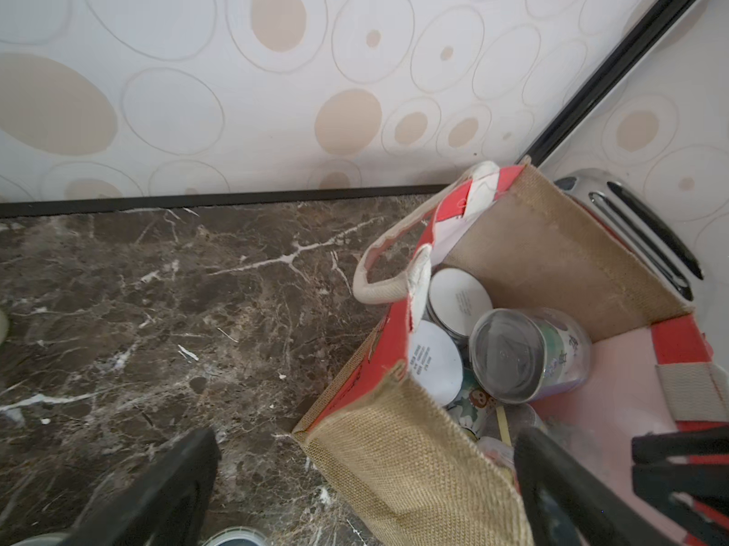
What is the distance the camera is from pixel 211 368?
333mm

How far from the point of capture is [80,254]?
34.6 centimetres

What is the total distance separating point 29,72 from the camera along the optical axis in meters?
0.285

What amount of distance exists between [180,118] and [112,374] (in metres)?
0.277

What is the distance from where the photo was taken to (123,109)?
33.7 centimetres

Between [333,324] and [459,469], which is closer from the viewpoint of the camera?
[459,469]

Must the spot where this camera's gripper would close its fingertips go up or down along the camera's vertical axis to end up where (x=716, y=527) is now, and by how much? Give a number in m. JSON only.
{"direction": "down", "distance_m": 0.063}

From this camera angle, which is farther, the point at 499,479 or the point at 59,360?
the point at 59,360

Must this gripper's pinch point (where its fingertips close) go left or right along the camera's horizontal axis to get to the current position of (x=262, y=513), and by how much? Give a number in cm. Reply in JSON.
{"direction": "left", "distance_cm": 9.7}

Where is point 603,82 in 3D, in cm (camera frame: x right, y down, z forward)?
(40.8, -30.6, 51.9)

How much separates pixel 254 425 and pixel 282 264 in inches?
7.41

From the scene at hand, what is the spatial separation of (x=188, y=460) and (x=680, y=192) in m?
0.684

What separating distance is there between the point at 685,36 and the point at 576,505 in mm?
680

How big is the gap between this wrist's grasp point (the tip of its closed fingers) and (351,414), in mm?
107

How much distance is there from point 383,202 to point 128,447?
44.6 cm

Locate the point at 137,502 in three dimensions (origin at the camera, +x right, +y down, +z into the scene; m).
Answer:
(-0.049, 0.047, 0.066)

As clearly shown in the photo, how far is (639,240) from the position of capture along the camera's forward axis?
1.163ft

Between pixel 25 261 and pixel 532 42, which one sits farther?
pixel 532 42

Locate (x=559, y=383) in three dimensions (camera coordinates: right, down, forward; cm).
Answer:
(17.8, 9.5, 27.9)

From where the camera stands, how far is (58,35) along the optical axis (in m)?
0.272

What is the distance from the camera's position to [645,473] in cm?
16.2

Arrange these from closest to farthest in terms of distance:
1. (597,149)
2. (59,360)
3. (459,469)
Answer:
(459,469)
(59,360)
(597,149)

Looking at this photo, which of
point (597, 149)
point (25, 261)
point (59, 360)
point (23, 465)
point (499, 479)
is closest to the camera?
point (499, 479)

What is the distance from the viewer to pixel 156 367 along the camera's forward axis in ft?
1.045

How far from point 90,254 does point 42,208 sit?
0.097 m

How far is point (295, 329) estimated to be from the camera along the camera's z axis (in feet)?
1.252

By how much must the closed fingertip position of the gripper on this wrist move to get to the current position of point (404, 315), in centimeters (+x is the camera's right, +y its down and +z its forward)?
(2.3, -2.7, 7.9)
